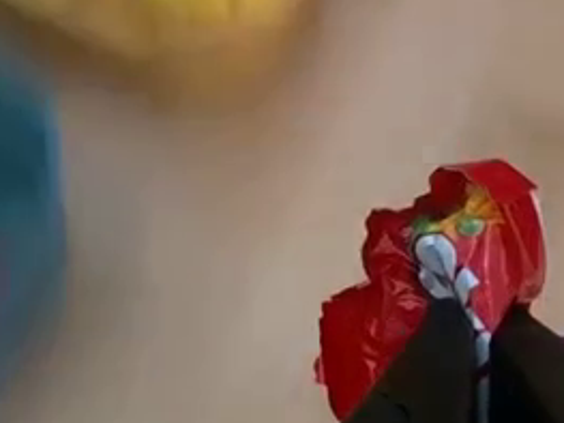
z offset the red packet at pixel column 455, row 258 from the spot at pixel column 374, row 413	2.8 cm
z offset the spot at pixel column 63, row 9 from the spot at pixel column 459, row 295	16.7 cm
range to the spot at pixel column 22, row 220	24.0 cm
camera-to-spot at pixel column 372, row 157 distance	26.8 cm
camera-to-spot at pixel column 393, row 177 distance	26.6 cm
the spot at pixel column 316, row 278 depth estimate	25.3 cm
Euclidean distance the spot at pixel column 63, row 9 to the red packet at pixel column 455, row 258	20.8 cm
